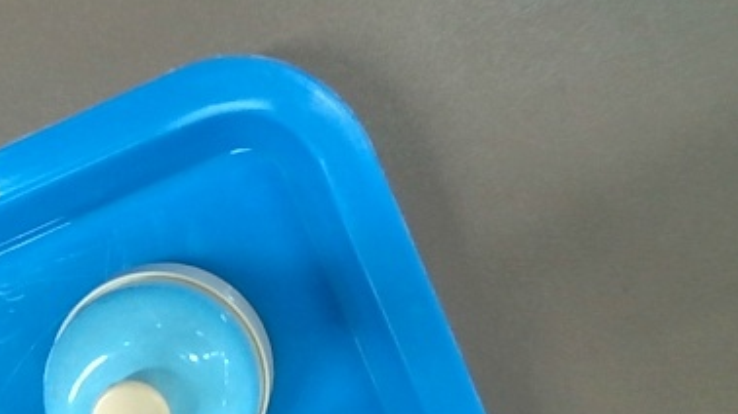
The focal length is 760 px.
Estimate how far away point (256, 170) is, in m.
0.219
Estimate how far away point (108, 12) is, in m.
0.221
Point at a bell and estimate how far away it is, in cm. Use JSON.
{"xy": [157, 379], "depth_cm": 18.8}
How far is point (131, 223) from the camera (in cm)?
22.3
